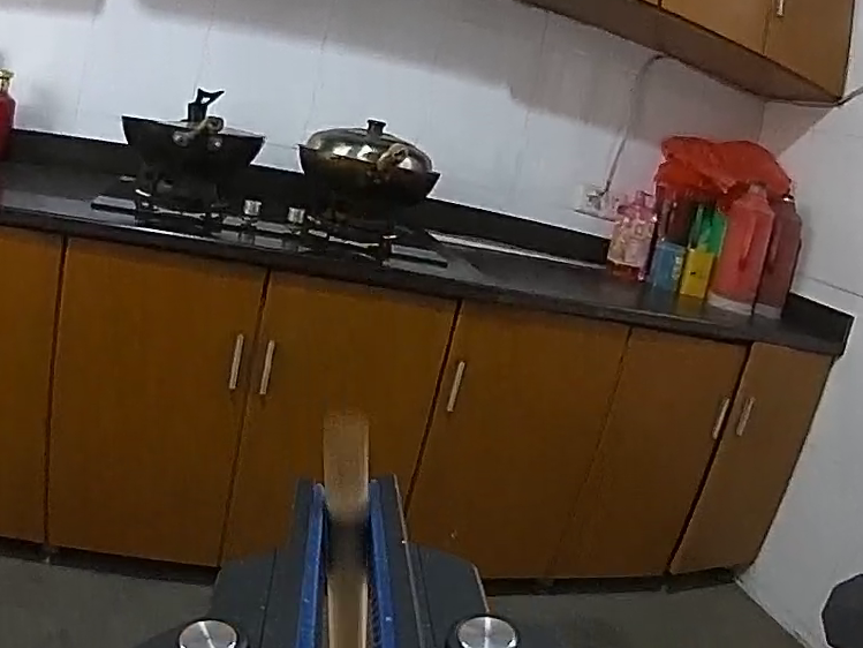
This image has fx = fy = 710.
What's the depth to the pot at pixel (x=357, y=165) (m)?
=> approx. 1.47 m
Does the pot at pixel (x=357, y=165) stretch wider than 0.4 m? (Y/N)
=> N
